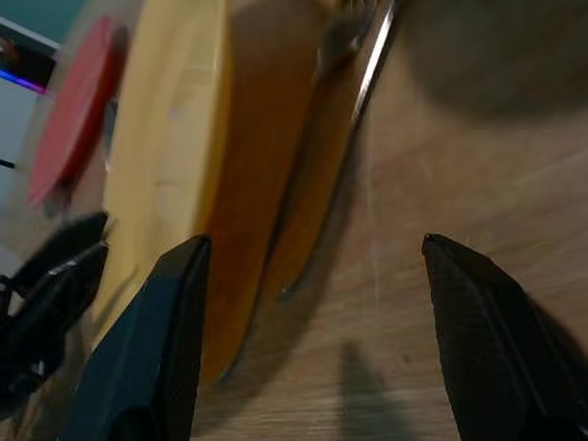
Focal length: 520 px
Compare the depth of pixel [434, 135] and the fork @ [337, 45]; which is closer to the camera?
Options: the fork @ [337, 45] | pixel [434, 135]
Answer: pixel [434, 135]
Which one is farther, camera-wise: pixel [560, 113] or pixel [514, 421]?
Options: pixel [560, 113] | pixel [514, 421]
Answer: pixel [560, 113]
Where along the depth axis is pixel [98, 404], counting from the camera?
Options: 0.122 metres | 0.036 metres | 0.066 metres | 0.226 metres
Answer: 0.066 metres
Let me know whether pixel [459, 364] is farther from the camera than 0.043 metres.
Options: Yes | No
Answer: Yes
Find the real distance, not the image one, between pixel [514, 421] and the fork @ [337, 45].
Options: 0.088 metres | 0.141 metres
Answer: 0.141 metres
